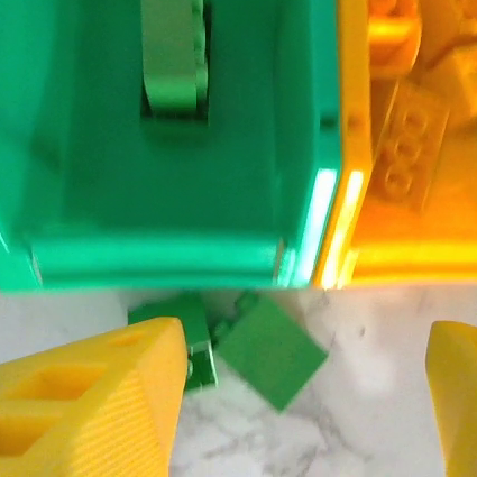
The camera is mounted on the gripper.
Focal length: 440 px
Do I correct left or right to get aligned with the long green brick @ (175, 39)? left
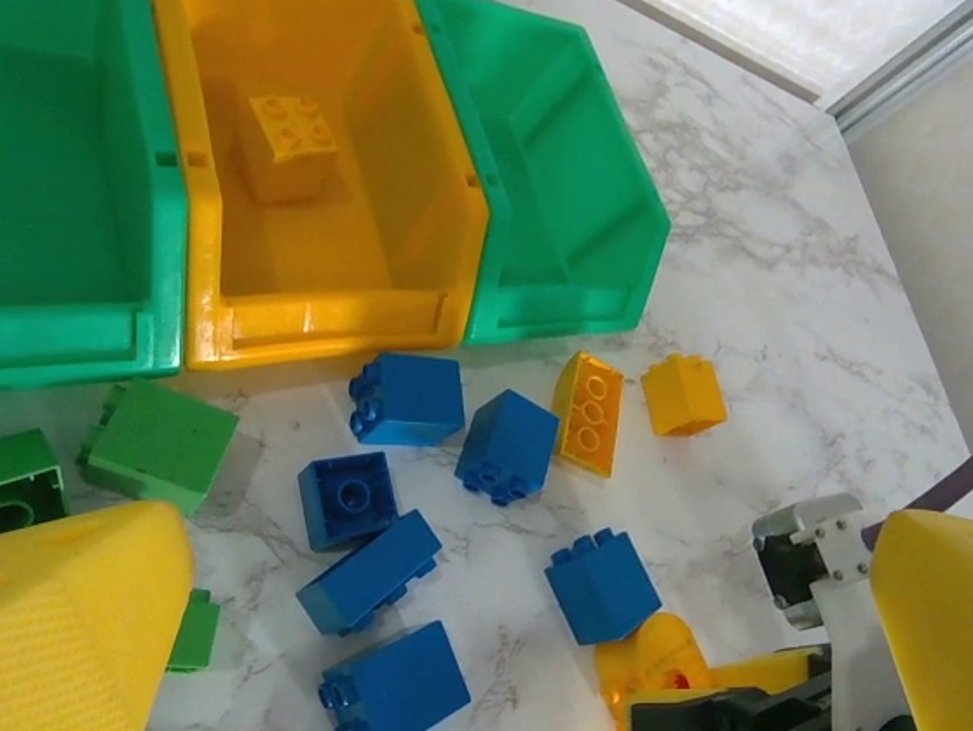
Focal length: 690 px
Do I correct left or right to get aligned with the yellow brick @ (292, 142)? left
